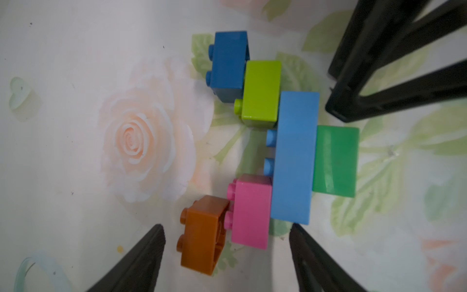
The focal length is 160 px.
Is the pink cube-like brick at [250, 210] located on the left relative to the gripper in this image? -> No
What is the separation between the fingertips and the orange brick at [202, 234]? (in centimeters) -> 1.6 cm
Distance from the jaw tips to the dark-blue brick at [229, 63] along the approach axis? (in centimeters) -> 4.6 cm
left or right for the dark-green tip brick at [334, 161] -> Right
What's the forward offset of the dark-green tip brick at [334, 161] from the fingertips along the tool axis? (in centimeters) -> 0.9 cm
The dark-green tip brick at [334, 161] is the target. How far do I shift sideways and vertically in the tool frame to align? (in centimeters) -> Right 5.5 cm; up 4.1 cm
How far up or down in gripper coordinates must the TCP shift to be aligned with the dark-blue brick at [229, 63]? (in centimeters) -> Up 8.2 cm
